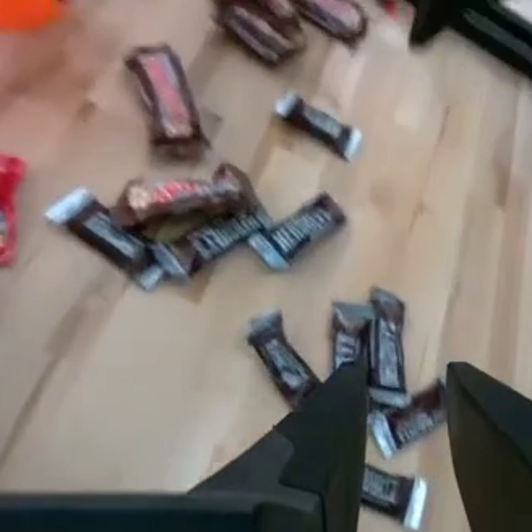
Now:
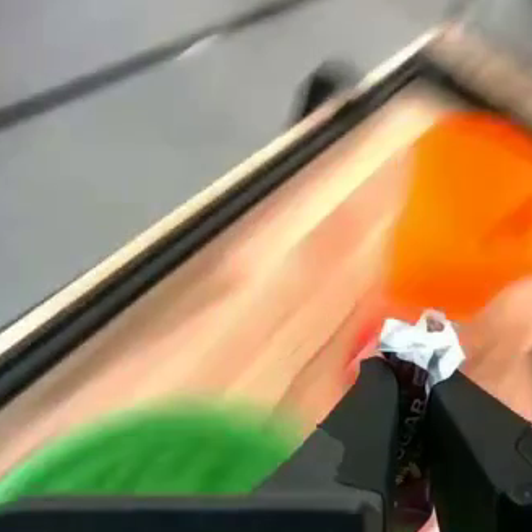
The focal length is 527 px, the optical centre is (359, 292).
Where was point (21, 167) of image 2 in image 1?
out of view
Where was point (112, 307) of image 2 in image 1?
out of view
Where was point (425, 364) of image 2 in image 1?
moved
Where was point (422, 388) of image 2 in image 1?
on the gripper
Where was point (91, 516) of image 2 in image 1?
on the gripper
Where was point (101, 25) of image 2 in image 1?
out of view
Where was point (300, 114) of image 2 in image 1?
out of view
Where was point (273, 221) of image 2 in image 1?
out of view
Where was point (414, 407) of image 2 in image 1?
on the gripper
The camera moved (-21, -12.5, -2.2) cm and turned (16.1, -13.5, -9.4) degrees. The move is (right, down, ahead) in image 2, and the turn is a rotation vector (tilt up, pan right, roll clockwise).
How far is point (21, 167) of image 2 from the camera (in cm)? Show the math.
In image 1: out of view, so can't triangulate
Depth ≈ 145.8 cm
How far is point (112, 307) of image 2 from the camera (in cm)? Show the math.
In image 1: out of view, so can't triangulate
Depth ≈ 37.1 cm
